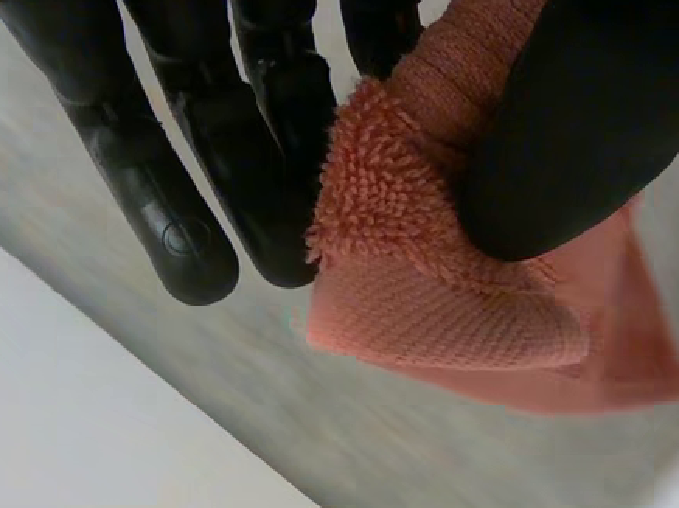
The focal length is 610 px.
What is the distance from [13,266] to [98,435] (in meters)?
0.237

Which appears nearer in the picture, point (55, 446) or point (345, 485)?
point (55, 446)

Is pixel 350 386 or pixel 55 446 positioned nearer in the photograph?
pixel 55 446

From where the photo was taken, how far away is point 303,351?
0.583 meters

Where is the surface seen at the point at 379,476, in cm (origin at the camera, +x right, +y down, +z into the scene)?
(3.9, 21.3, 57.1)

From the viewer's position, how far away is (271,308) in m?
0.588

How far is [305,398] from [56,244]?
0.300 m

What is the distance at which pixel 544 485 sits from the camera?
1.776 feet

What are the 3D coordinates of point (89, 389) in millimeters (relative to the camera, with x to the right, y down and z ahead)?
(-215, 117, 523)

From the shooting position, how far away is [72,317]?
1.966 feet

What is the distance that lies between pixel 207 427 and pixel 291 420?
0.261 ft

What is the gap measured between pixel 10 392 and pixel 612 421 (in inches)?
19.80

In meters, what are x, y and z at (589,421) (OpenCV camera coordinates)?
(0.225, 0.151, 0.532)

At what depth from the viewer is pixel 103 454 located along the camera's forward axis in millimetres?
461

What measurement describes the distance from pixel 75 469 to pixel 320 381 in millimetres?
229

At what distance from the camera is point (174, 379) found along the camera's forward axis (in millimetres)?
608

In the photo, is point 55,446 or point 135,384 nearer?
point 55,446

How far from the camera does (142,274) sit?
61.4 centimetres

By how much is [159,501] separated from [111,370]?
6.07 inches

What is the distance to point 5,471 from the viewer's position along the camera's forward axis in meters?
0.398

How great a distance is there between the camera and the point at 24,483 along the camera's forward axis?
39.8 centimetres
